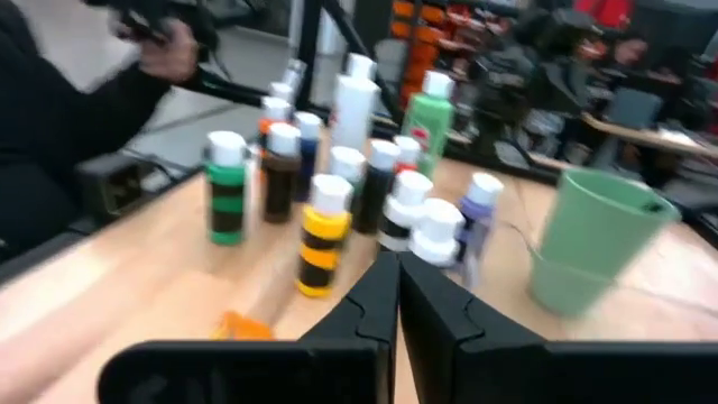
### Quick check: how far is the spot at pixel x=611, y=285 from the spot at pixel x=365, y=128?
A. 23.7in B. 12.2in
B

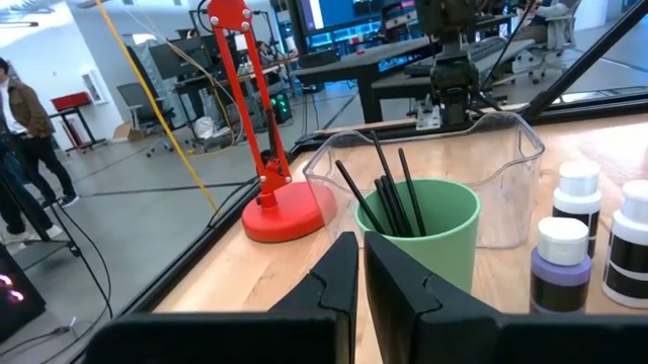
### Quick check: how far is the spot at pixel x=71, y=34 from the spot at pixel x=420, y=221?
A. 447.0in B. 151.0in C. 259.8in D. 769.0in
C

